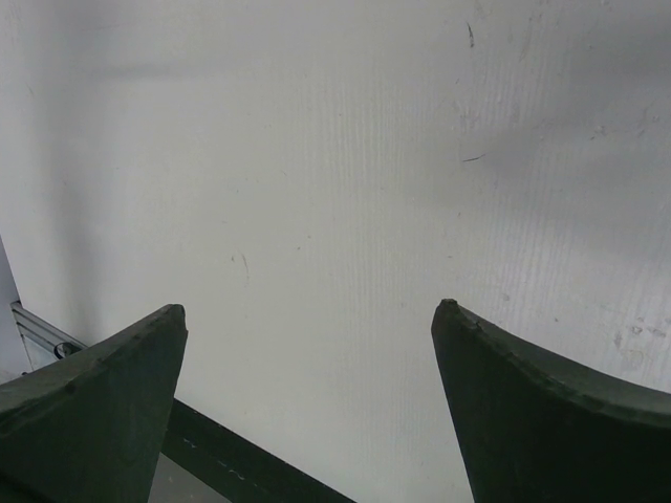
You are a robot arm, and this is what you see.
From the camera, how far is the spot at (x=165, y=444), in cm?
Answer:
It's 66 cm away.
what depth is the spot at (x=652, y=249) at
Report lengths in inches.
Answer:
9 in.
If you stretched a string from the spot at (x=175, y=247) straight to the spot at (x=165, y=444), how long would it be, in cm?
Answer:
approx 35 cm
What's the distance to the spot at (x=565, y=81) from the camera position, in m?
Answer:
Estimated at 0.24 m.
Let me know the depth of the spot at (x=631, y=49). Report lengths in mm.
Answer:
The depth is 218 mm.
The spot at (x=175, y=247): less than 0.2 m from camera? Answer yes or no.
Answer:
No
